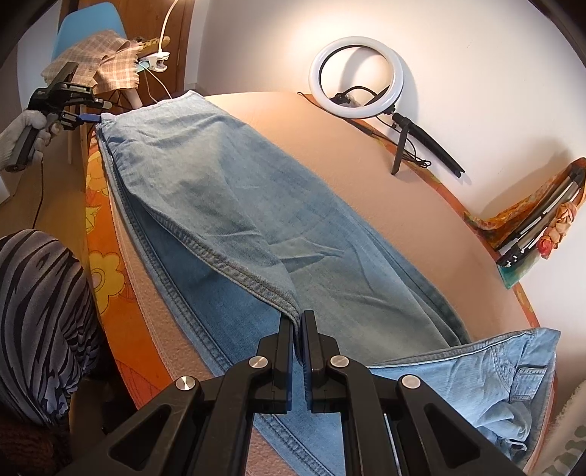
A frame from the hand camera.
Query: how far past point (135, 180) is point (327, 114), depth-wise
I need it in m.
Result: roughly 0.283 metres
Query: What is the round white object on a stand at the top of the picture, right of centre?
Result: A ring light
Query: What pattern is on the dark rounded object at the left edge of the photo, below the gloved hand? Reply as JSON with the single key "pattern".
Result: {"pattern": "striped"}
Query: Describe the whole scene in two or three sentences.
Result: A pair of blue denim jeans is spread across a table covered with a pinkish-tan cloth that has an orange floral border. A ring light on a small stand sits at the back of the table, and a black gripper reaches in from the bottom of the picture. At the upper left, a gloved hand is next to another black gripper near the far end of the jeans.
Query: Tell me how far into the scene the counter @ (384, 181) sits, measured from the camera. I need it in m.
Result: roughly 0.373 metres
